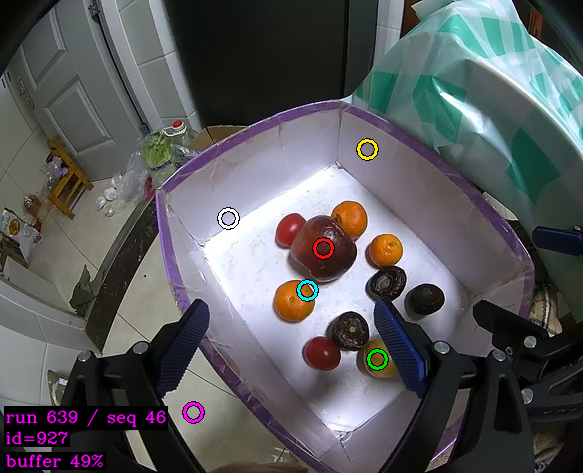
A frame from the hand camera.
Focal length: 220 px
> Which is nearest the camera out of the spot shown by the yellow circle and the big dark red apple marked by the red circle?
The big dark red apple marked by the red circle is in front.
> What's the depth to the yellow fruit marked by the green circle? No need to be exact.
Its depth is about 163 millimeters.
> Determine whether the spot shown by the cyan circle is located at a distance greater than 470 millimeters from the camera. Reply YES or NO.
NO
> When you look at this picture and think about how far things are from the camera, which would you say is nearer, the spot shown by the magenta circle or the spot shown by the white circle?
It looks like the spot shown by the white circle is nearer.
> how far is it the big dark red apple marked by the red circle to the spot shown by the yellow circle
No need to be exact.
Approximately 136 millimeters.
